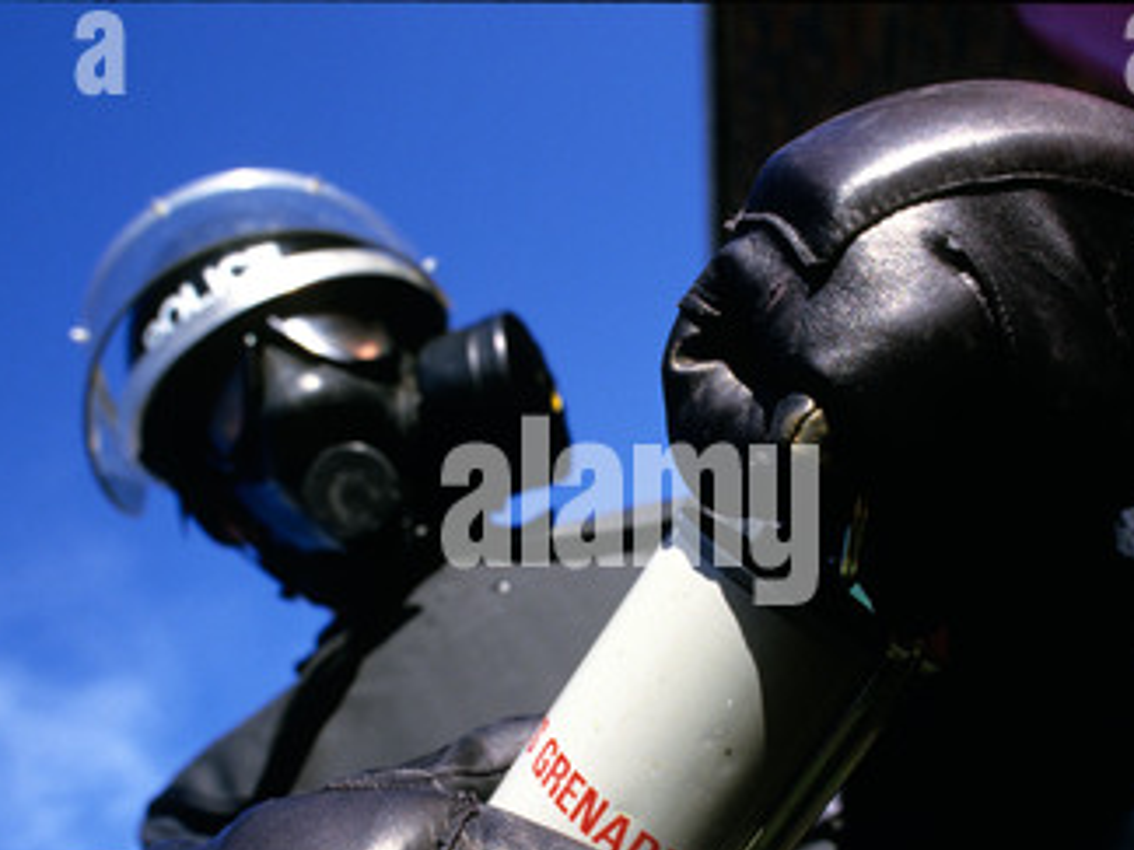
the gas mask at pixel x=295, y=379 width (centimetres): 21.6
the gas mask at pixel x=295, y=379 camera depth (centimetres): 77.1
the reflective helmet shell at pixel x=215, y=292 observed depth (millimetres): 830
